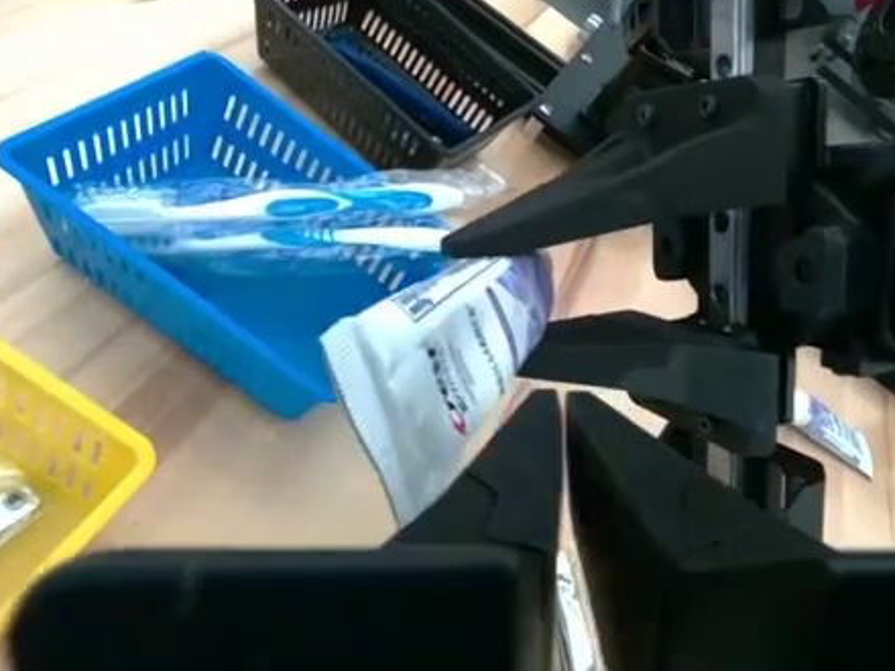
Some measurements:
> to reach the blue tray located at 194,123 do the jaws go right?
no
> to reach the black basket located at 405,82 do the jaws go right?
no
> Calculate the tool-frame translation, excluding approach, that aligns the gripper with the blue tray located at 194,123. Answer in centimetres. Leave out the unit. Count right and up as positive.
(-16.1, 3.3)
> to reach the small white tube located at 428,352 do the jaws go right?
no
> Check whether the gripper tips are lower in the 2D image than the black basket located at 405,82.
yes
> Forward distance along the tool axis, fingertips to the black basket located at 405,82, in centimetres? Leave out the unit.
36.0
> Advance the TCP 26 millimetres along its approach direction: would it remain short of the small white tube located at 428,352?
no
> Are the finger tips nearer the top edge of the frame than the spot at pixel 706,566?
yes
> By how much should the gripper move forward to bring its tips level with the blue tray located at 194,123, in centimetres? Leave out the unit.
23.3
